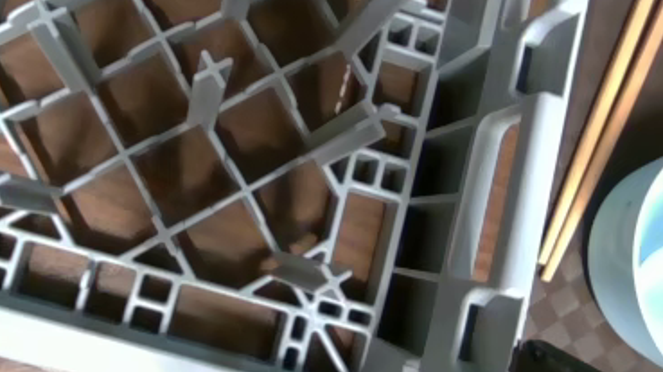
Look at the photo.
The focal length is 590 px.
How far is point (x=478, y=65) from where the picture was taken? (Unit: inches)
about 10.0 in

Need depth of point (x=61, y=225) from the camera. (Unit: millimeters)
about 238 mm

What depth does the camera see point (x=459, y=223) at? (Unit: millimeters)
about 226 mm

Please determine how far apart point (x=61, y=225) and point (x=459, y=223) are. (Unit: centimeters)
about 16.3 cm

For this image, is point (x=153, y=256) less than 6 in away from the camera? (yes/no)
no

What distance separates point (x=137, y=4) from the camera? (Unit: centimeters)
about 25.4 cm

